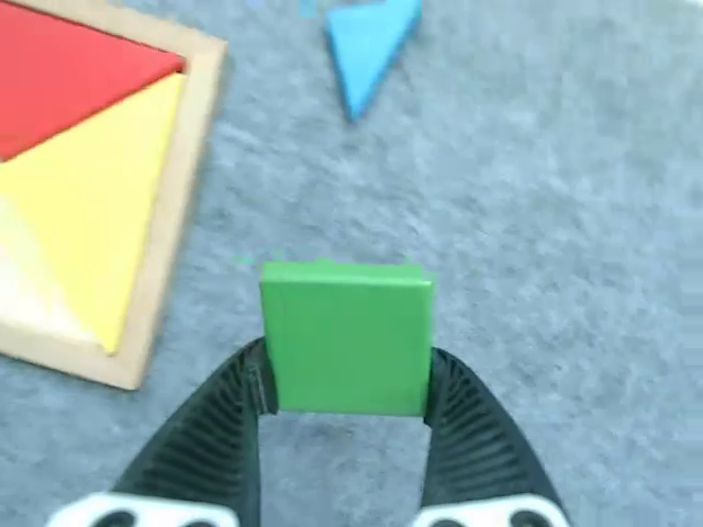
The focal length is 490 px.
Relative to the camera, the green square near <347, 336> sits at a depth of 10.8 cm.
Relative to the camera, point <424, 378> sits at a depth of 11.1 cm.
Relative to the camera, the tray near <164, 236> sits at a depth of 15.8 cm.
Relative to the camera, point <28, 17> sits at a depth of 14.9 cm.
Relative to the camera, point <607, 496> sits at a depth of 18.5 cm.
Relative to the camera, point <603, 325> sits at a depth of 17.8 cm.
